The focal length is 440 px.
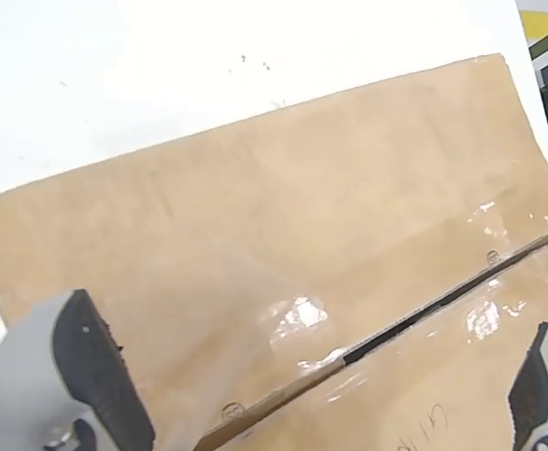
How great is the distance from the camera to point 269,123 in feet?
0.71

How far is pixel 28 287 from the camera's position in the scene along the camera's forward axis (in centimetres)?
16.7

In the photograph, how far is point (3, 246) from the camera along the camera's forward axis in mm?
168

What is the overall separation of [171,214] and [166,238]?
1.1 centimetres

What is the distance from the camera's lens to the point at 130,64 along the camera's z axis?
371 millimetres

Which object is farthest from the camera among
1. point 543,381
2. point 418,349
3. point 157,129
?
point 157,129

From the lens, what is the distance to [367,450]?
196 mm

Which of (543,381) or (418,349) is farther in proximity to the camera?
(418,349)

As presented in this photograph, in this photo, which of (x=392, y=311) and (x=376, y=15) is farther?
(x=376, y=15)

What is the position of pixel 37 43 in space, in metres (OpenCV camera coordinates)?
(-0.171, -0.130, 0.351)

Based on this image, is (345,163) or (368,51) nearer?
(345,163)

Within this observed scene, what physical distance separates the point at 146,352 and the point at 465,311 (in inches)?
6.71

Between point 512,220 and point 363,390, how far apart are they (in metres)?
0.14

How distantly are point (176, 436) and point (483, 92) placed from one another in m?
0.26

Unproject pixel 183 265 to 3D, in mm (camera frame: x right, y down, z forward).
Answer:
(-38, 17, 187)

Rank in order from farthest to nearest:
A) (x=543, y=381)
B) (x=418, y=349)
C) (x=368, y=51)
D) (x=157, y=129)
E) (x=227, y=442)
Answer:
(x=368, y=51)
(x=157, y=129)
(x=418, y=349)
(x=227, y=442)
(x=543, y=381)

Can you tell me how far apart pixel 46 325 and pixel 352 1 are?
0.46 m

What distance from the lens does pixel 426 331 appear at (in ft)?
0.72

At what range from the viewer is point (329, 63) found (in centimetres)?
43.6

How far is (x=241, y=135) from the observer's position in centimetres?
21.1

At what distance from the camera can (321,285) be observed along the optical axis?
205mm

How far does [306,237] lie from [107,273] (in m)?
0.09

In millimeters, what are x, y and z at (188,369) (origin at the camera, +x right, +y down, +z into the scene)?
(-36, 59, 176)
